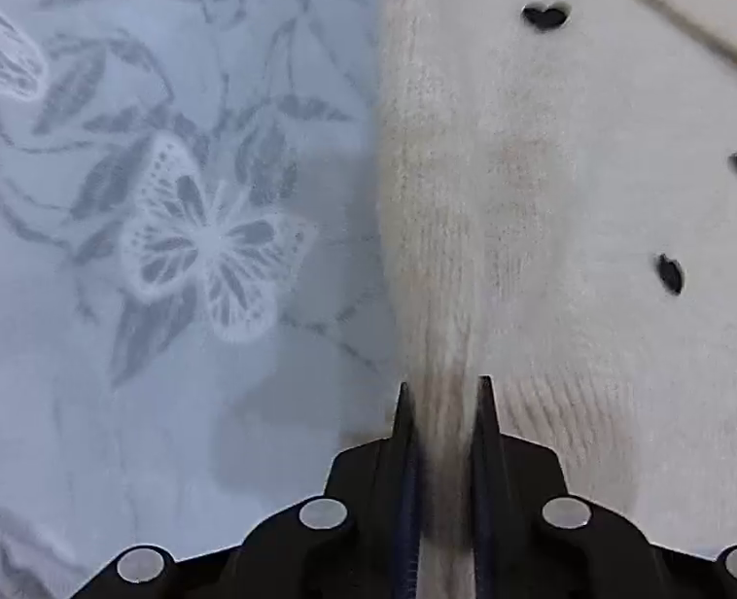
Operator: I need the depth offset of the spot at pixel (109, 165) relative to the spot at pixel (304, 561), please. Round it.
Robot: Roughly 13cm.
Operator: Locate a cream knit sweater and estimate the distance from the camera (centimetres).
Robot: (642, 156), 24cm
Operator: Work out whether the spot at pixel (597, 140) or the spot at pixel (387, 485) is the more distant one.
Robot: The spot at pixel (597, 140).
